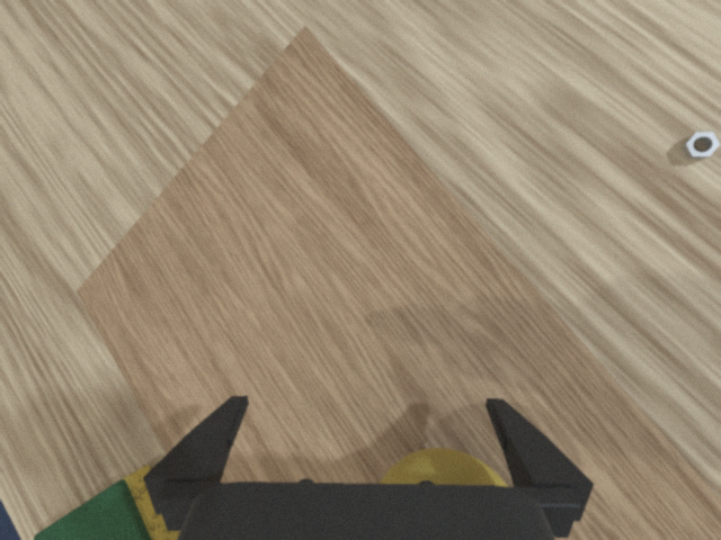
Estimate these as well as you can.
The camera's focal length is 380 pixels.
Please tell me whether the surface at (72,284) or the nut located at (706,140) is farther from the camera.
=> The surface at (72,284), it's more distant.
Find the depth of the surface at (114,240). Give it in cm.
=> Estimated at 27.5 centimeters.
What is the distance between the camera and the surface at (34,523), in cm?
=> Close to 30.9 centimeters.
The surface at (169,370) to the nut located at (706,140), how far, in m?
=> The distance is about 0.312 meters.
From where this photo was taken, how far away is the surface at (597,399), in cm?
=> That's 17.2 centimeters.
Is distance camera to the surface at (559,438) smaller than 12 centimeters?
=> No.
